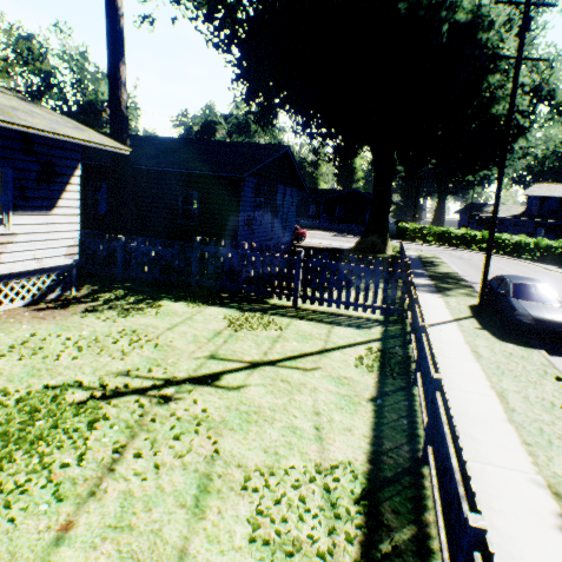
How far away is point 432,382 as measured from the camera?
5.06m

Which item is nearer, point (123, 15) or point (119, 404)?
point (119, 404)

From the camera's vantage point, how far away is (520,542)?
4.00 m

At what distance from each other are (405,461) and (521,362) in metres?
5.54

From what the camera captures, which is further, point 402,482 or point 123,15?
point 123,15

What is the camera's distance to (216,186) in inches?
700

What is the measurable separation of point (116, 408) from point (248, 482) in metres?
2.66

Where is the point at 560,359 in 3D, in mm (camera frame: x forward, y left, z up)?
(9592, -7519, -2110)

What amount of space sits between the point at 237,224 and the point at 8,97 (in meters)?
9.10

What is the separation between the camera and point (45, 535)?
162 inches

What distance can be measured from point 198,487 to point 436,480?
9.32ft

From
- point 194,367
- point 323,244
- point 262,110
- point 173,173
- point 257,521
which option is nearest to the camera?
point 257,521

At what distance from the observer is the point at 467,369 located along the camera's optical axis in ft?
27.4

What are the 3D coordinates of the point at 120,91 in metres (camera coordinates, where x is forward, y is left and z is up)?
(15.07, 6.24, 7.54)

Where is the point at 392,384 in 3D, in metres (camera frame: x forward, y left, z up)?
(7.64, -2.31, -2.08)

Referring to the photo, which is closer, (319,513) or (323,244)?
(319,513)

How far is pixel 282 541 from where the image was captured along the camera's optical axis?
404 centimetres

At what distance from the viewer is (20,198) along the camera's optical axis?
400 inches

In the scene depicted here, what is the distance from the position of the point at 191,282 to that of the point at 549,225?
5503cm

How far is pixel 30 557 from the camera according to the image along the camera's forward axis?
3.90m

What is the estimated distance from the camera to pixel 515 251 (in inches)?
1556

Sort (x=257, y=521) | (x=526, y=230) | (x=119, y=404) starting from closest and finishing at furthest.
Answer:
1. (x=257, y=521)
2. (x=119, y=404)
3. (x=526, y=230)

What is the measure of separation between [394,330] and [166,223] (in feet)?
41.2
